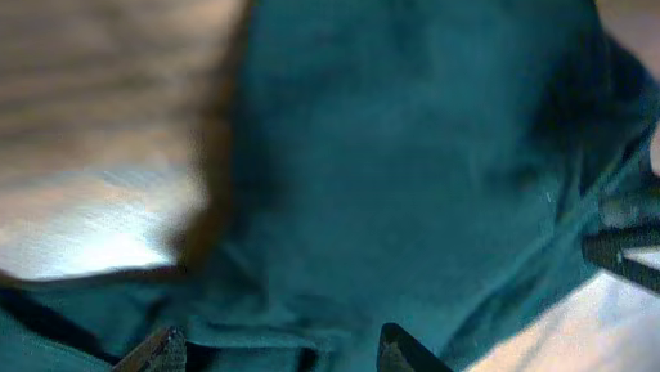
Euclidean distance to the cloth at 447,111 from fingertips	0.16m
